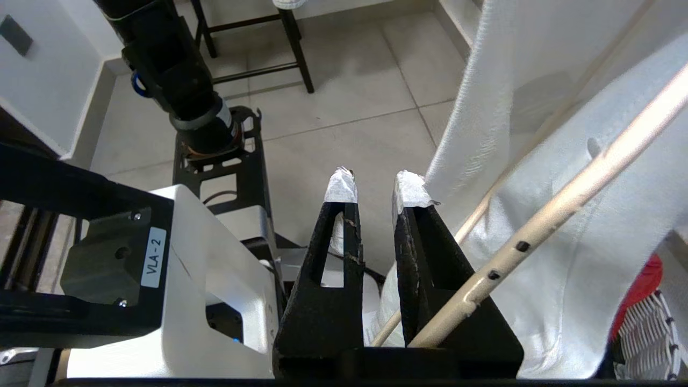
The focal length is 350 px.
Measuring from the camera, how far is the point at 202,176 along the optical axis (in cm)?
58.3

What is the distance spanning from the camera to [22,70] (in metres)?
1.14

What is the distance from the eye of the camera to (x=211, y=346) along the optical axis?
0.26 m

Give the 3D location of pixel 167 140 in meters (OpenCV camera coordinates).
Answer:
(-0.698, -0.220, 1.358)

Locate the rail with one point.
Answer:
(543, 226)

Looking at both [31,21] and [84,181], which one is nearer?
[84,181]

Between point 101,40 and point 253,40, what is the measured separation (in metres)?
0.63

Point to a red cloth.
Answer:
(642,279)

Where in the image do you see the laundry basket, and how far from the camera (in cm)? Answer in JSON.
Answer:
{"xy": [650, 333], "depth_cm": 52.8}

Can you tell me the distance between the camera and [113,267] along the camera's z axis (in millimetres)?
209

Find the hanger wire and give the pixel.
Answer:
(468, 226)

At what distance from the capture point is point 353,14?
1.59 meters

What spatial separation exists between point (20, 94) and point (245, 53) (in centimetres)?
81.5

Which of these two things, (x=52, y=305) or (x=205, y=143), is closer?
(x=52, y=305)

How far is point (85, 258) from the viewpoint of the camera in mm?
215

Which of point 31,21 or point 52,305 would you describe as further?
point 31,21

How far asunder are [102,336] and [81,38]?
173.4cm

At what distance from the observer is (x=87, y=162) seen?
132.1 centimetres

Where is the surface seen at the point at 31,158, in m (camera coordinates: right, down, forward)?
(-0.178, -0.021, 0.195)

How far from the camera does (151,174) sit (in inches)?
49.93

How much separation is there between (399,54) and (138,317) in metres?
1.48
